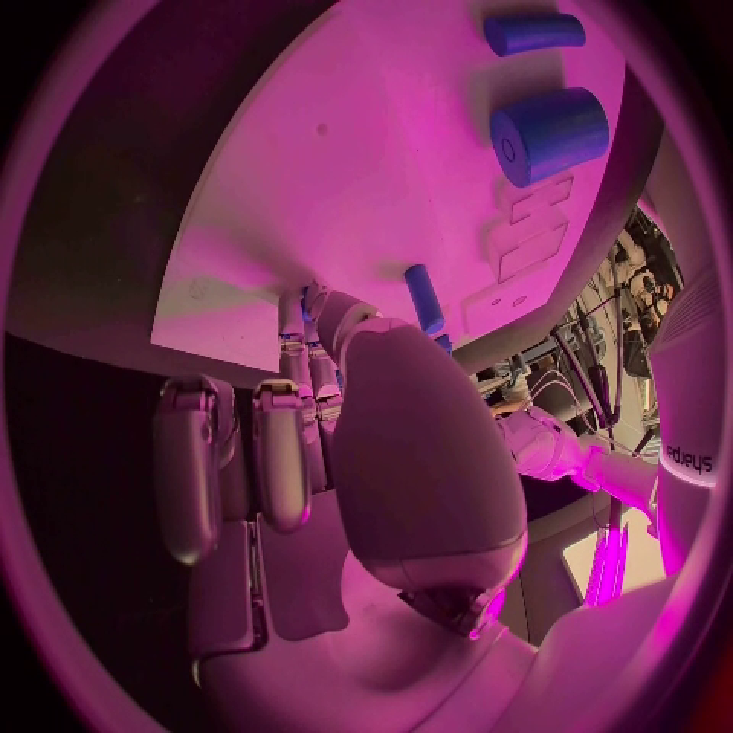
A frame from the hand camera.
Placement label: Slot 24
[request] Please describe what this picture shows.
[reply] A robotic hand reaches toward a pale board holding several blue cylindrical pieces, all under strong pink lighting.
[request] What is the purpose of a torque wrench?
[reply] A torque wrench is used to tighten a fastener to a specified torque.
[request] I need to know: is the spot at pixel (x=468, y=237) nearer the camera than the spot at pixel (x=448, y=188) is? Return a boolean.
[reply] false
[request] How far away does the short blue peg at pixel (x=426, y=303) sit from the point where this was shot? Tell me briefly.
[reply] The short blue peg at pixel (x=426, y=303) sits about 12.4 cm away.
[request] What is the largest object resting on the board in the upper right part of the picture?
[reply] A thick blue cylinder
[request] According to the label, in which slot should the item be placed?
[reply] Slot 24
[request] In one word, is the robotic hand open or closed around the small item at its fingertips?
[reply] Closed
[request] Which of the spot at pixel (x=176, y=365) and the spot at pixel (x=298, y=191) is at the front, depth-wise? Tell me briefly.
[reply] Going with the spot at pixel (x=298, y=191).
